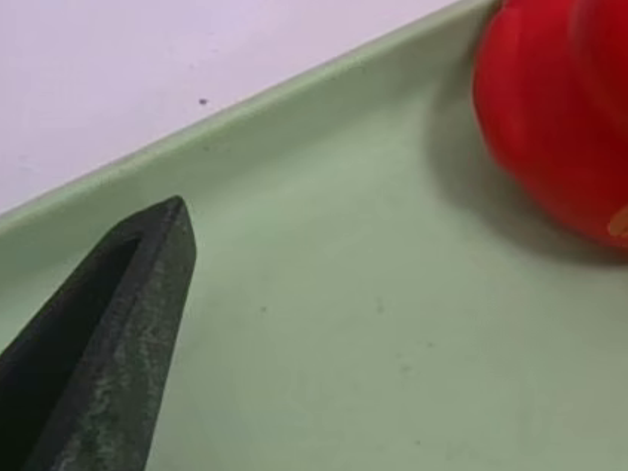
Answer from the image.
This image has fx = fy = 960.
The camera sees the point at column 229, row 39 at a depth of 17.5cm.
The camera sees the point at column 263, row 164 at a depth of 15.2cm.
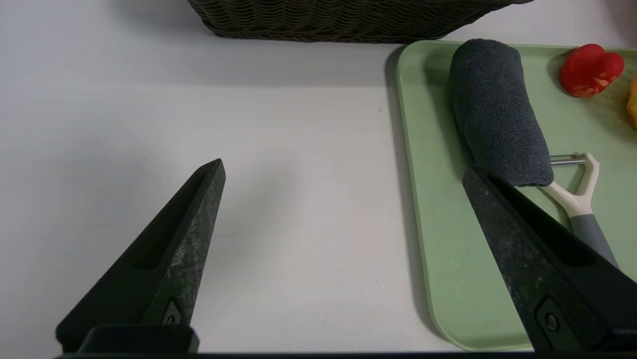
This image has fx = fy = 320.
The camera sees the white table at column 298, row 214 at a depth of 25.6cm.
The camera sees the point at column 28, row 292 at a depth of 21.8cm.
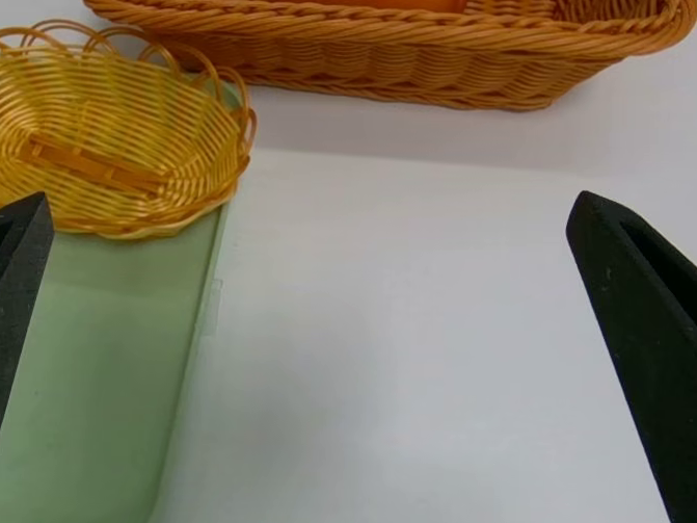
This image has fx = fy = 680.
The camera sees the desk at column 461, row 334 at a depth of 33.8cm.
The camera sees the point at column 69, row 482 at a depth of 29.0cm.
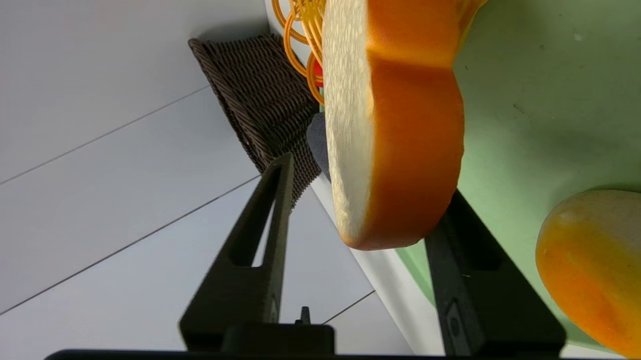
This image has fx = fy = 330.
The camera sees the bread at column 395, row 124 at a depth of 7.5cm.
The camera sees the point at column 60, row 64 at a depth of 34.3cm.
